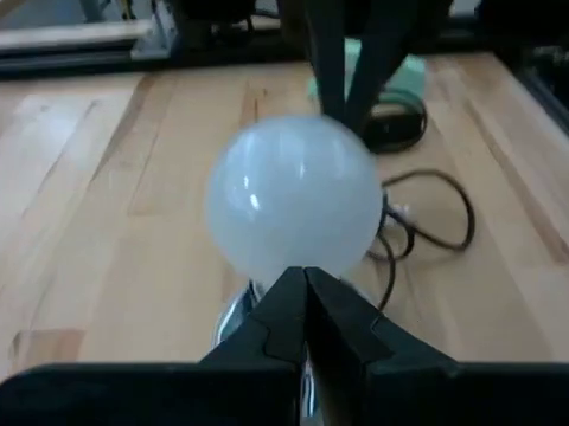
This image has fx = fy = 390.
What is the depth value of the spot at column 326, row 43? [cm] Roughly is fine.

15

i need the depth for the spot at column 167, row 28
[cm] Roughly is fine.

48

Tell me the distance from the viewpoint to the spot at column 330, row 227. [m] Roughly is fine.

0.12

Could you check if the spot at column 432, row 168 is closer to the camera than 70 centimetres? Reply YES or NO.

YES

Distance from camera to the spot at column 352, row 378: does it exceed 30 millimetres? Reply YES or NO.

YES

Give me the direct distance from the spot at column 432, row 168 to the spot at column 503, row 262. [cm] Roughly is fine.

10

